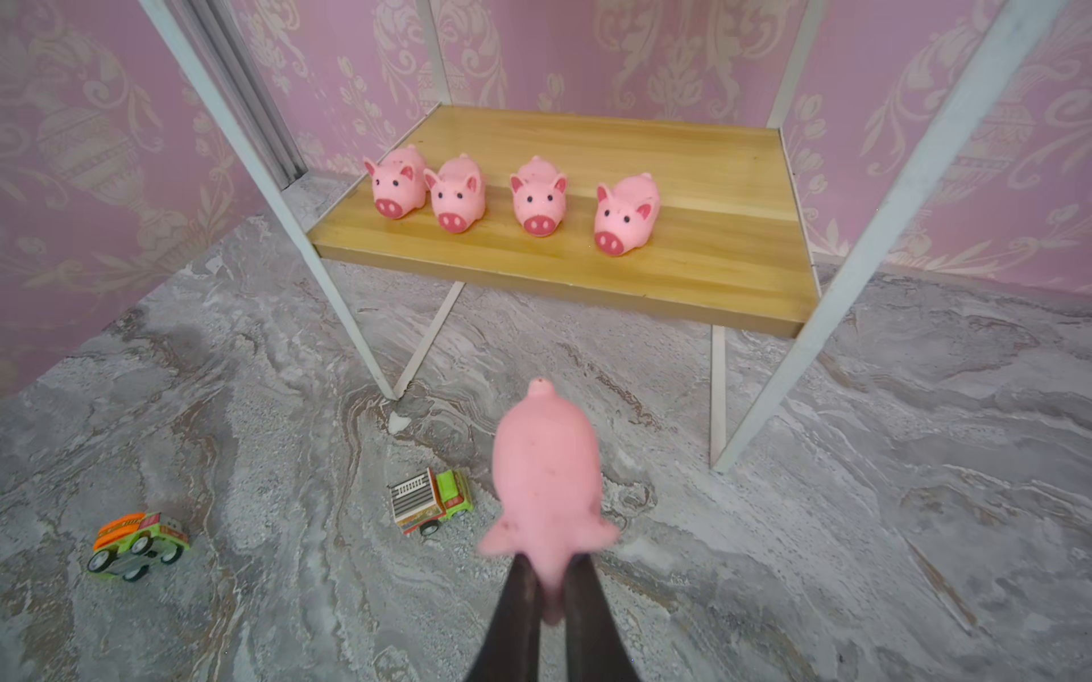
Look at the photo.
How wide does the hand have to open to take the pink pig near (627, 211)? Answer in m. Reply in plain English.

For the pink pig near (627, 211), the width is 0.034 meters.

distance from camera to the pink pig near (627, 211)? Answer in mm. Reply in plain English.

The estimated depth of the pink pig near (627, 211) from the camera is 196 millimeters.

